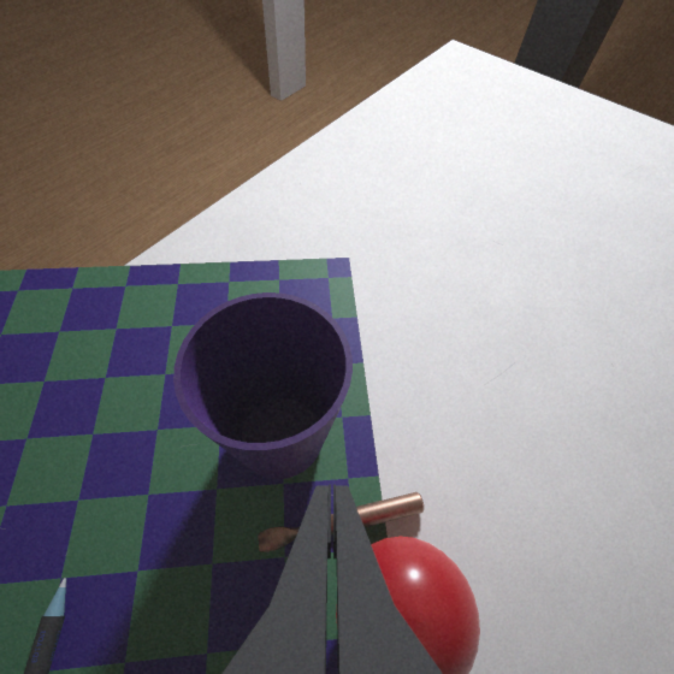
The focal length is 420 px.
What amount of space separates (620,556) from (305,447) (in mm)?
207

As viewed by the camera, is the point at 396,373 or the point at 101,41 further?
the point at 101,41

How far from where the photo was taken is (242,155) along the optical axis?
1.57m

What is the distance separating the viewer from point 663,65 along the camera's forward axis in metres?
2.09

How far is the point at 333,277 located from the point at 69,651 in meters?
0.28

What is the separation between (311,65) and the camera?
1942mm

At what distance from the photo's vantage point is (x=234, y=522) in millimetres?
248

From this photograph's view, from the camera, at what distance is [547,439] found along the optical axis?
0.28m

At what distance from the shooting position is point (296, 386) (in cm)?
27.1

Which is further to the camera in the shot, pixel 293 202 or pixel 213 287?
pixel 293 202

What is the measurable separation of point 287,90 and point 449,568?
1966 mm

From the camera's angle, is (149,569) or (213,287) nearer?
(149,569)

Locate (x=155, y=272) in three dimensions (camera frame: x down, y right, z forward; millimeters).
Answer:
(-53, -149, 343)

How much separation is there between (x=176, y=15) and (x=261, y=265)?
2519 millimetres

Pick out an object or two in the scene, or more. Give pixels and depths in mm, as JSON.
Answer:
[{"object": "ball", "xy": [432, 601], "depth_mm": 175}, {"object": "cup", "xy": [265, 379], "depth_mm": 265}]

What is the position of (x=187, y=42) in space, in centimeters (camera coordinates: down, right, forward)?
(-140.9, -71.7, 200.5)

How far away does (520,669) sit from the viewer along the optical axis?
217mm

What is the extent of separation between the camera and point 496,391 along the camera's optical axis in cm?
30.0
